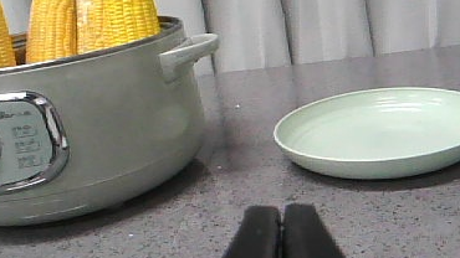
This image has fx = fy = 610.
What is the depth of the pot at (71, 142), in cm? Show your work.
True size ~ 12.1 cm
Opposite edges: (59, 60), (83, 212)
Size in the image = sqrt((83 - 59)**2 + (212 - 60)**2) = 154 px
Distance from the camera = focal length * true size / size in the image = 610 * 12.1 / 154 = 47.9 cm
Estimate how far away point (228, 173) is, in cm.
56.7
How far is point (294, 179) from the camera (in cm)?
53.4
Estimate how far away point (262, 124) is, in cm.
69.6
